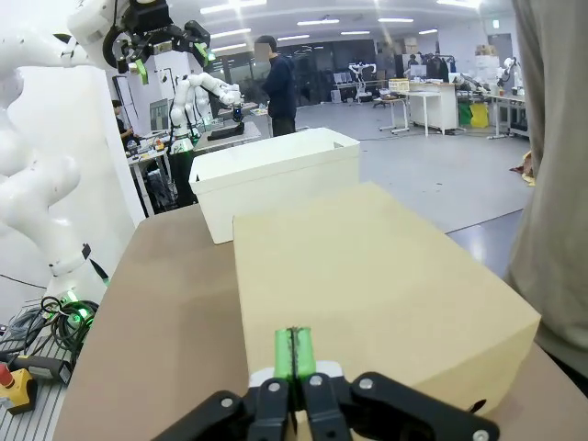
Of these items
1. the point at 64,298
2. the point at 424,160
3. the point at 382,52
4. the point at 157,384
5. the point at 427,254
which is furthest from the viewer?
the point at 382,52

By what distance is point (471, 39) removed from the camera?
204.40 inches

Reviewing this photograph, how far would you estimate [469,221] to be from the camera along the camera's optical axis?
2.472 meters

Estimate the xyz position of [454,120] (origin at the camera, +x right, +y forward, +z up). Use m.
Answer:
(2.740, 5.055, 1.817)

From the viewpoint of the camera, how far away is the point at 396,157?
4.225 metres

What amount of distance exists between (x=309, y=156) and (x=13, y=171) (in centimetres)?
68.8

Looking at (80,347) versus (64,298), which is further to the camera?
(64,298)

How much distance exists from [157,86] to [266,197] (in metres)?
4.791

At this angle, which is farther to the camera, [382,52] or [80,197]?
[382,52]

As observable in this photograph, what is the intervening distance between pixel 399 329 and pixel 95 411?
14.75 inches

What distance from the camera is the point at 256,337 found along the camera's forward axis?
252mm

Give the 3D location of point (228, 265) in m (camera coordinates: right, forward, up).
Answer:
(-0.119, 0.593, -0.069)

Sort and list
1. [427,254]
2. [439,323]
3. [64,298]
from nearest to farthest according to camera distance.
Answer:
[439,323] < [427,254] < [64,298]

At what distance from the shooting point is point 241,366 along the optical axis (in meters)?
0.377

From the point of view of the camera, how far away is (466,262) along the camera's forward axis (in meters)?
0.284

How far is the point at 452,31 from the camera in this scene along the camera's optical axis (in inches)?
205.23

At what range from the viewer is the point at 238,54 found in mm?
5047

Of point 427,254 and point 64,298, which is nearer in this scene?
point 427,254

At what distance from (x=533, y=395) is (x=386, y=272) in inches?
8.52

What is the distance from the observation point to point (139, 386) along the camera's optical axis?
35.8cm

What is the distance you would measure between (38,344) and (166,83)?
4591mm

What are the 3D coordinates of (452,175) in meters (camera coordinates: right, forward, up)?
(1.776, 3.423, 0.584)

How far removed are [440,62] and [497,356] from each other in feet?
21.626
